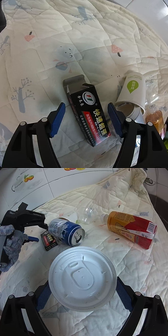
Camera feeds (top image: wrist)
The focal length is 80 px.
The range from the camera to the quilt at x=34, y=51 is 128 mm.
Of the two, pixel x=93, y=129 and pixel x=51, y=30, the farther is pixel x=51, y=30.
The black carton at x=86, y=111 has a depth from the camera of 120 mm.
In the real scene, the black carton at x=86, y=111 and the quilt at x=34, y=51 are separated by 148 mm, point to point.
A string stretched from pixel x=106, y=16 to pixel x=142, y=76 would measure 149 mm.
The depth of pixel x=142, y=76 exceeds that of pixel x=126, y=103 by 27 mm.
